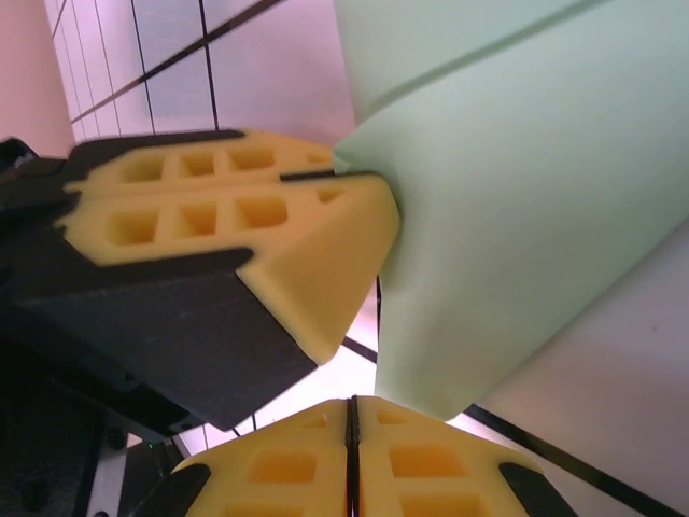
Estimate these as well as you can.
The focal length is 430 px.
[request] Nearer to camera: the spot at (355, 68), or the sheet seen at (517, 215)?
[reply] the sheet seen at (517, 215)
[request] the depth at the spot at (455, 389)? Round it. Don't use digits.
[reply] ten centimetres
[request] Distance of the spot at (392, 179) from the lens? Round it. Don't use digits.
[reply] nine centimetres
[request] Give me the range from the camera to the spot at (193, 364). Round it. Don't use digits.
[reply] eight centimetres
